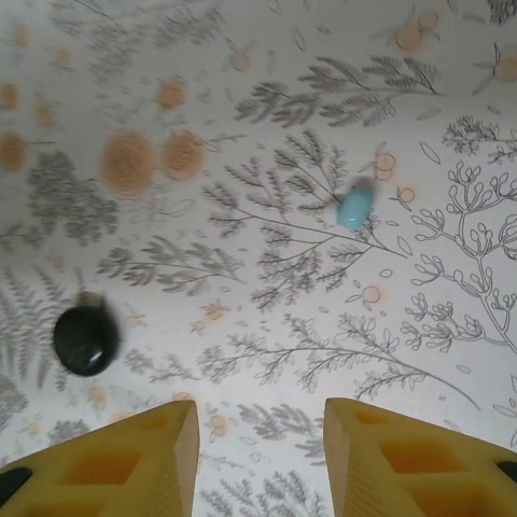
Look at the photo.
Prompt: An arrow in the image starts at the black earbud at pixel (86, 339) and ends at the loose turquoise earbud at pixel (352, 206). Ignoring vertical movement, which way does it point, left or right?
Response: right

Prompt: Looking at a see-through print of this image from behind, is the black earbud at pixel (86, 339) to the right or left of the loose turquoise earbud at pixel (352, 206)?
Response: right

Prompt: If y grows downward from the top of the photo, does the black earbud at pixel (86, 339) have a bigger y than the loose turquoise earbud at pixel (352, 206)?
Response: yes

